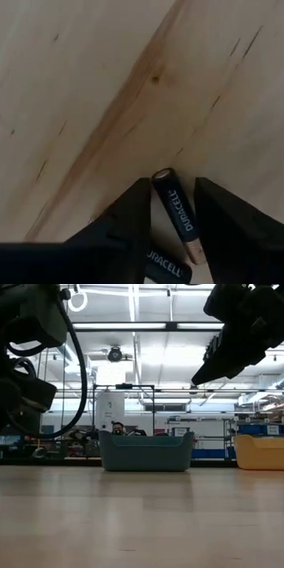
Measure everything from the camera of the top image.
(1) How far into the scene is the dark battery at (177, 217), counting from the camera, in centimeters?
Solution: ~9.8 cm.
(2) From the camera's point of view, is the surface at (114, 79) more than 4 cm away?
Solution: Yes.
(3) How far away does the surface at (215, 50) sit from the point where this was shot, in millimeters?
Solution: ~89 mm.
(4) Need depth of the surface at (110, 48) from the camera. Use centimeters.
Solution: ~9.0 cm.
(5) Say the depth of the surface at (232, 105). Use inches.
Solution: ~3.7 in.
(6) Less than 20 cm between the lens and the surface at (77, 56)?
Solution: Yes.
